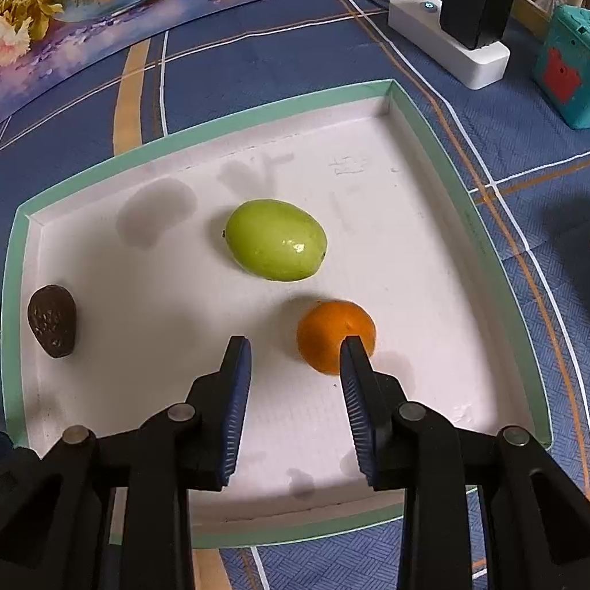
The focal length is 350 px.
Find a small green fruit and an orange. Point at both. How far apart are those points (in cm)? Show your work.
Small green fruit: pixel (272, 238), depth ≈ 15.7 cm
Orange: pixel (327, 323), depth ≈ 14.6 cm
Gap across the image ≈ 4.3 cm
Depth gap = 15.7 - 14.6 = 1.1 cm
Straight-line distance = √(gap across the image² + depth gap²) = √(4.3² + 1.1²) = 4.4 cm
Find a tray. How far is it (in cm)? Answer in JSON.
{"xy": [129, 233], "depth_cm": 21.0}
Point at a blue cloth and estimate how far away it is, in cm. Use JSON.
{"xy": [544, 183], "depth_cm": 18.5}
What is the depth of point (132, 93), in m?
0.26
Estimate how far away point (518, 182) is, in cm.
18.8
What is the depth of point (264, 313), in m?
0.18
